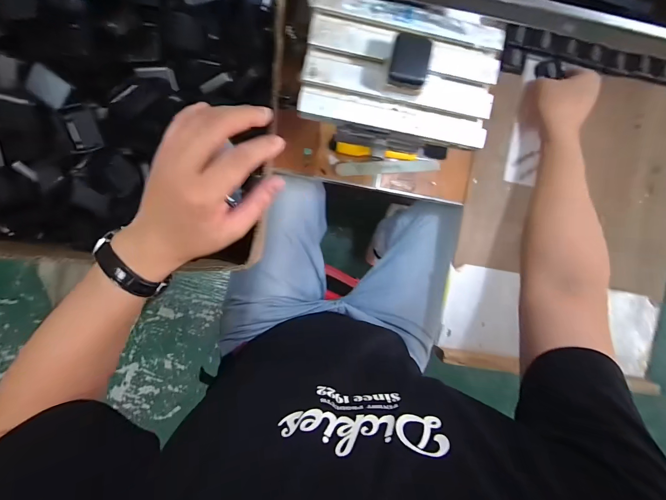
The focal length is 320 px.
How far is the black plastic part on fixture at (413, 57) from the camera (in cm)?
29.8
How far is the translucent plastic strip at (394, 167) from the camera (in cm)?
54.7
